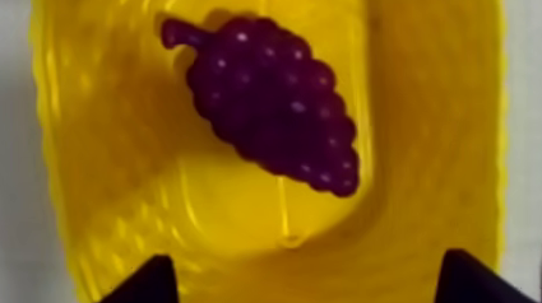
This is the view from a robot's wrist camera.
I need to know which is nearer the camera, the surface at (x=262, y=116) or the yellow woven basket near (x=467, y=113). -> yellow woven basket near (x=467, y=113)
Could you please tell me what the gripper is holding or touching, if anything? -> The gripper doesn't appear to be holding anything.
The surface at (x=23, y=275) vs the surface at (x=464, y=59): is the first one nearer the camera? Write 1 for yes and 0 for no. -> 0
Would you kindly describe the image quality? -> Somewhat blurry and soft, with dark edges.
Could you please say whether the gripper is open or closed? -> The gripper is open, with its two black fingertips set wide apart.
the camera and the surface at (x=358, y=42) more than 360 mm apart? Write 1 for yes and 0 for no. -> 0
